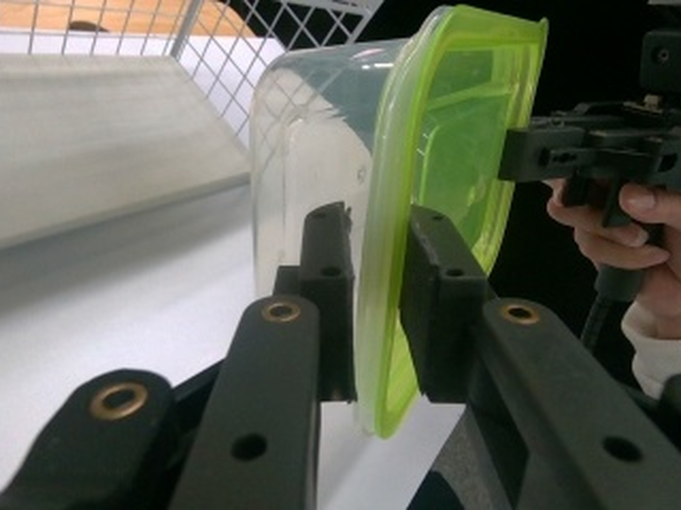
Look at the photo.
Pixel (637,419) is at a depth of 55 millimetres.
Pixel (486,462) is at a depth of 74 millimetres.
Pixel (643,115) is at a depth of 228 millimetres.
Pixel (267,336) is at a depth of 70 millimetres.
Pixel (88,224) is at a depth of 320 millimetres.
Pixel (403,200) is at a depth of 98 millimetres.
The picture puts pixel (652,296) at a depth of 267 millimetres.
